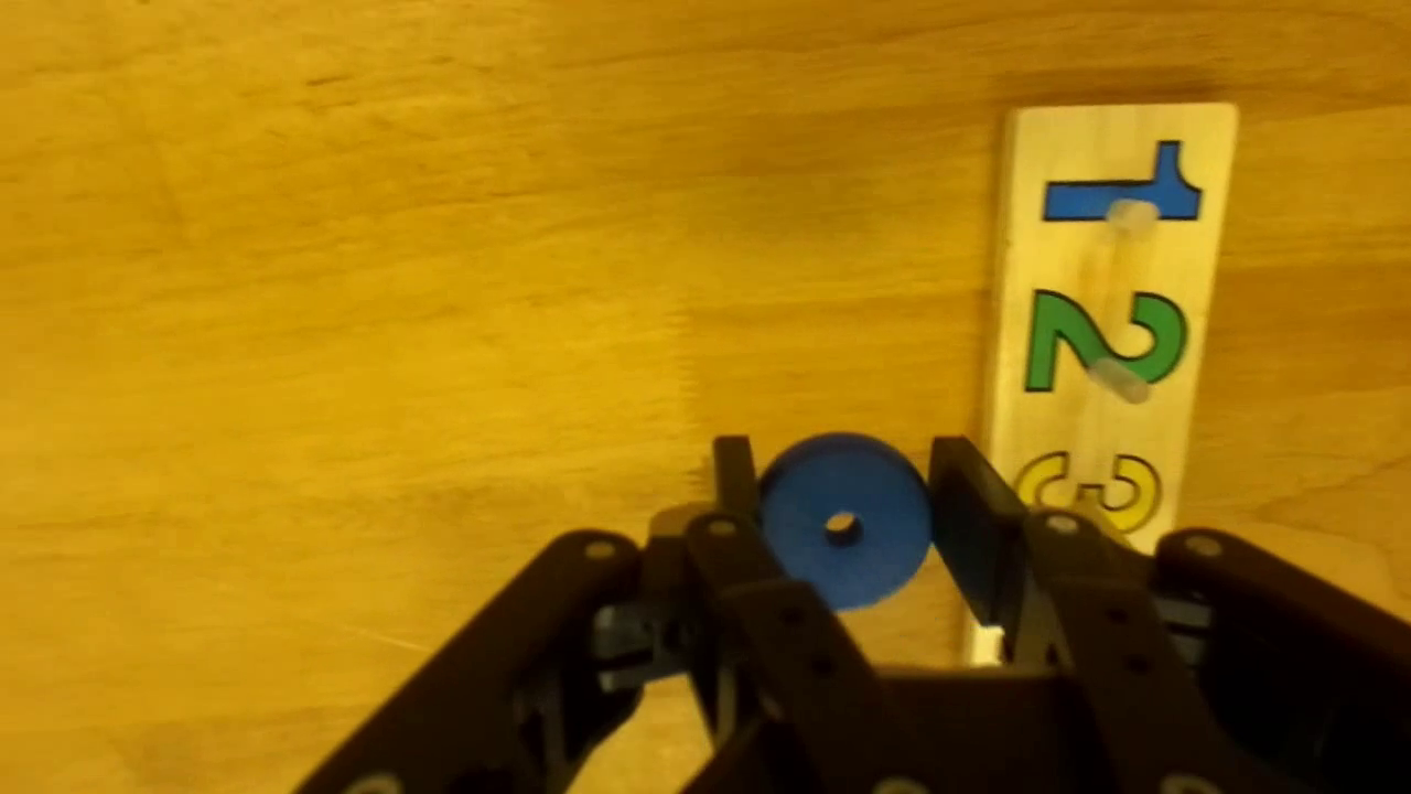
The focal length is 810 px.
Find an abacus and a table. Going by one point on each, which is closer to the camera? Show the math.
Abacus: at (1058, 254), depth ~ 20.9 cm
Table: at (330, 330), depth ~ 23.3 cm
Depths: 20.9 < 23.3
Closer: abacus
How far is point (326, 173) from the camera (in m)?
0.219
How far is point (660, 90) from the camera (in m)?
0.209
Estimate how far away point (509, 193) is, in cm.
21.9
